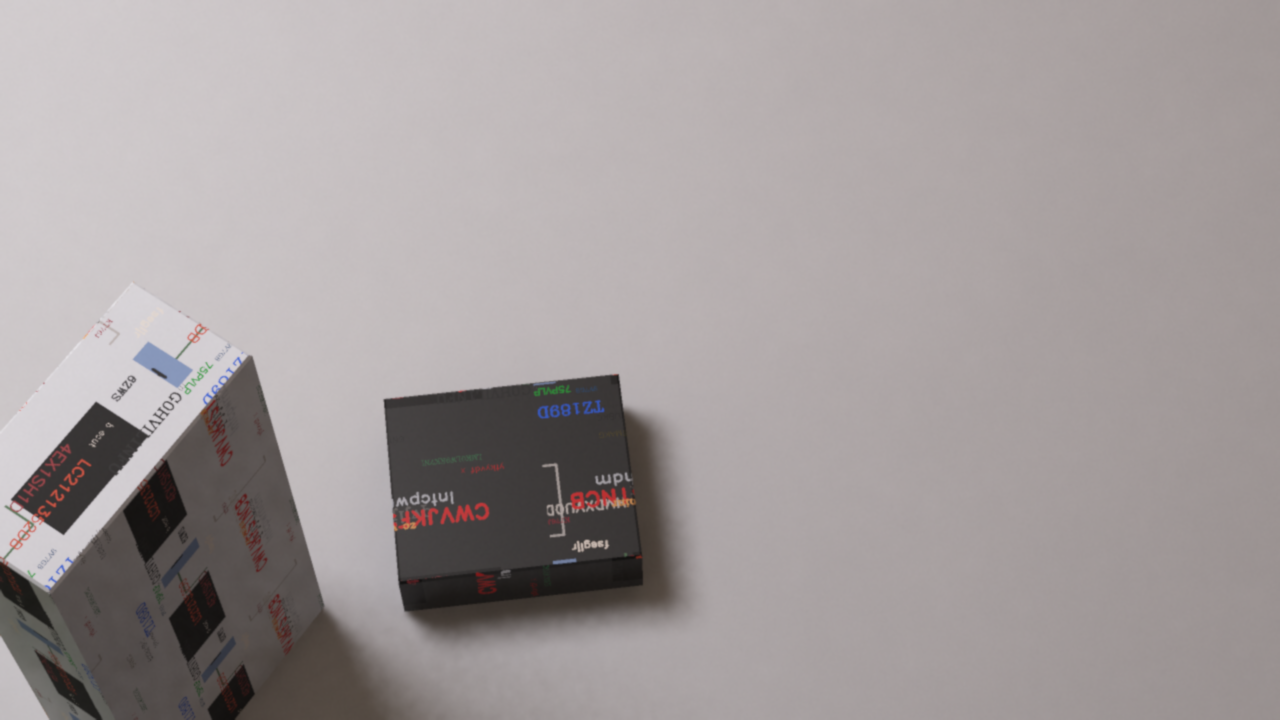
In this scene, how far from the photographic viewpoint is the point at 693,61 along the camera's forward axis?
37.35 inches

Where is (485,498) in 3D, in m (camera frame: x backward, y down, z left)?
(-0.843, 0.044, 0.049)

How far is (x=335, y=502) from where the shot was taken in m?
0.868

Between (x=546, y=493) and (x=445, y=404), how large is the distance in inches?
1.81

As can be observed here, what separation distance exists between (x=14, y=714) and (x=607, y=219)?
0.259 metres

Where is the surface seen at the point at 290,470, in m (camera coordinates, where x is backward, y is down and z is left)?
(-0.874, 0.036, 0.115)

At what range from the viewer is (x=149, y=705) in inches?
30.09

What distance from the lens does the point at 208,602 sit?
2.502ft

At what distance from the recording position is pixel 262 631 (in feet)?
2.667

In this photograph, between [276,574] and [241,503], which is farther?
[276,574]

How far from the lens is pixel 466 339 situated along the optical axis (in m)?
0.896

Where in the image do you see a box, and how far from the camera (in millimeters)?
(512, 493), 843 millimeters

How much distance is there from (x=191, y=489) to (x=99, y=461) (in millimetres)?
33

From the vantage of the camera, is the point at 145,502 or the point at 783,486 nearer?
the point at 145,502

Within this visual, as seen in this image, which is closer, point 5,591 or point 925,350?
point 5,591

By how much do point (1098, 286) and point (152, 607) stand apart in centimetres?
35.1

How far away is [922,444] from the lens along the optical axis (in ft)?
2.876

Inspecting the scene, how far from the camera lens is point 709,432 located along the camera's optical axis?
2.885 feet
